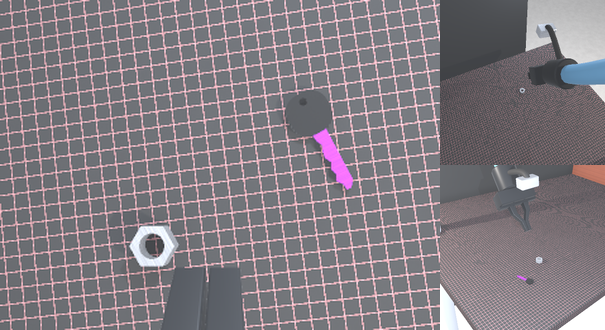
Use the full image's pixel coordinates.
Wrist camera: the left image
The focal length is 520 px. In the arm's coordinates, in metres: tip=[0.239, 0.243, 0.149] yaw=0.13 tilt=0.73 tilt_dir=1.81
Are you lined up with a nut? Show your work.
Nut: at (141, 250)
Where the gripper would land if it went straight down: (250, 249)
Gap right in the picture ≈ -0.053 m
Gap up in the picture ≈ -0.001 m
Picture right, in the arm's axes = (cos(yaw), sin(yaw)) = (cos(0.13), sin(0.13)) = (0.992, 0.130)
Picture up, in the arm's axes = (-sin(yaw), cos(yaw)) = (-0.130, 0.992)
Move = gap right × picture right + gap up × picture up = -0.053 × (0.992, 0.130) + (-0.001) × (-0.130, 0.992) = (-0.052, -0.008) m
Target = tip + move = (0.239, 0.243) + (-0.052, -0.008) = (0.187, 0.235) m
Length of the move = √((-0.052)² + (-0.008)²) = 0.053 m
Lined up (within 0.02 m)? 0.053 ≥ 0.02, so no
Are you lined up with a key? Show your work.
Key: at (316, 127)
Where the gripper would land if it went straight down: (250, 249)
Gap right in the picture ≈ 0.033 m
Gap up in the picture ≈ 0.059 m
Picture right, in the arm's axes = (cos(yaw), sin(yaw)) = (cos(0.13), sin(0.13)) = (0.992, 0.130)
Picture up, in the arm's axes = (-sin(yaw), cos(yaw)) = (-0.130, 0.992)
Move = gap right × picture right + gap up × picture up = 0.033 × (0.992, 0.130) + 0.059 × (-0.130, 0.992) = (0.025, 0.063) m
Target = tip + move = (0.239, 0.243) + (0.025, 0.063) = (0.264, 0.306) m
Length of the move = √(0.025² + 0.063²) = 0.068 m
Lined up (within 0.02 m)? 0.068 ≥ 0.02, so no
